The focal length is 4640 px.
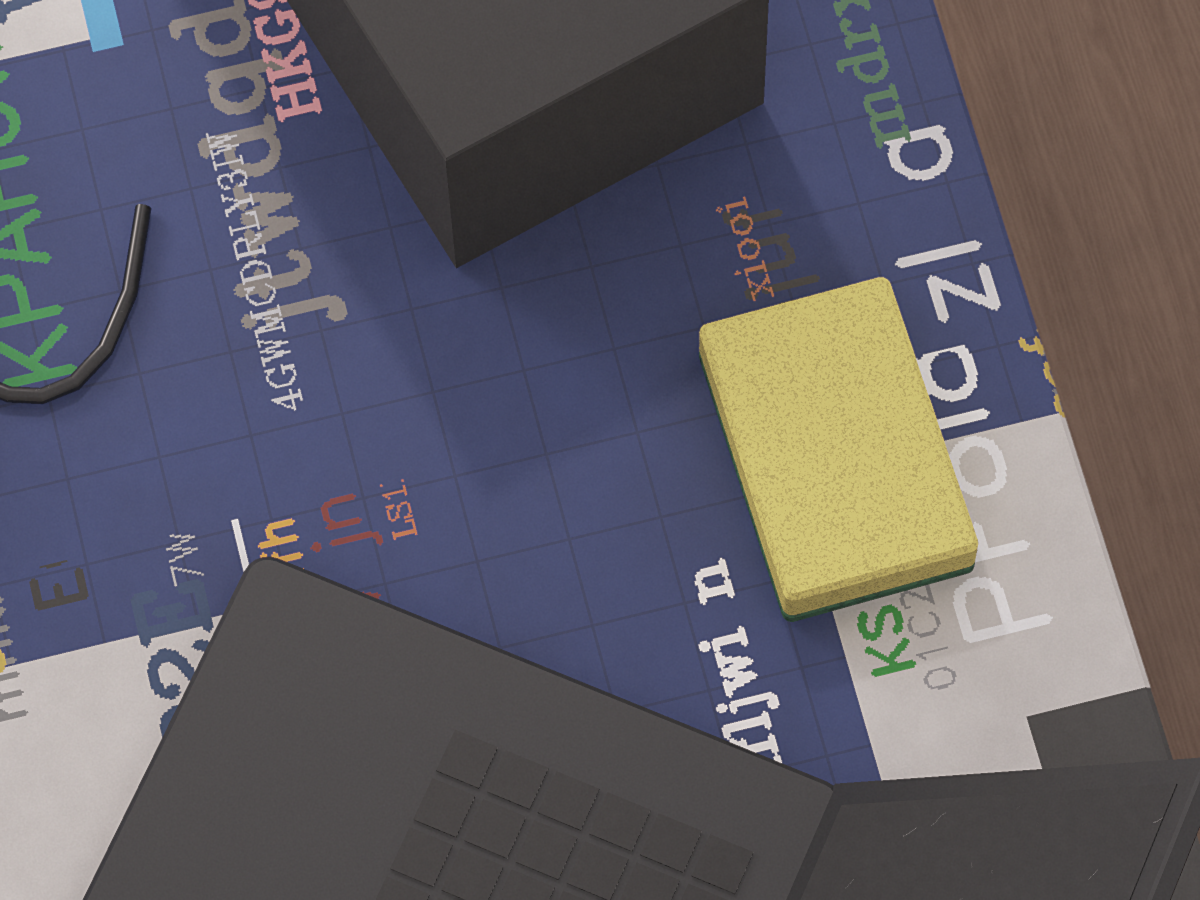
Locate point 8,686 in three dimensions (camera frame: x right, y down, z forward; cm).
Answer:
(-20.6, 8.2, 161.5)

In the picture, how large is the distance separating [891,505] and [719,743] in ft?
0.337

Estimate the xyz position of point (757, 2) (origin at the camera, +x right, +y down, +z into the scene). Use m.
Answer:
(0.055, -0.156, 1.616)

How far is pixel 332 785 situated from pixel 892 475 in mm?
222

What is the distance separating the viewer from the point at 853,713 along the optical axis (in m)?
1.608

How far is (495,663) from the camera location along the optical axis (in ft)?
5.261

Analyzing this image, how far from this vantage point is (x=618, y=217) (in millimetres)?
1679

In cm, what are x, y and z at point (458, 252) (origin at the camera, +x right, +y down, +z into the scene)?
(-5.1, -7.1, 166.1)

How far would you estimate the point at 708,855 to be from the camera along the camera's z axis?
1576 mm

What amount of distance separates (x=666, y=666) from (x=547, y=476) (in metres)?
0.083

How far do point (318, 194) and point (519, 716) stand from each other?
8.56 inches

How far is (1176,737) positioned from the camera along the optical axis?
239.3 cm

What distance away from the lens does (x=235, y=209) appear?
1.682 meters

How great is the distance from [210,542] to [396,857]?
138 mm

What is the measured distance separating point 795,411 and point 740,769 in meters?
0.129

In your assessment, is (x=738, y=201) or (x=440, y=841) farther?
(x=738, y=201)

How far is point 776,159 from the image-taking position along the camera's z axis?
5.536 feet

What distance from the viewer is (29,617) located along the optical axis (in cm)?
162.5

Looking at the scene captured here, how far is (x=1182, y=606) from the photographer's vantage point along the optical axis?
95.26 inches
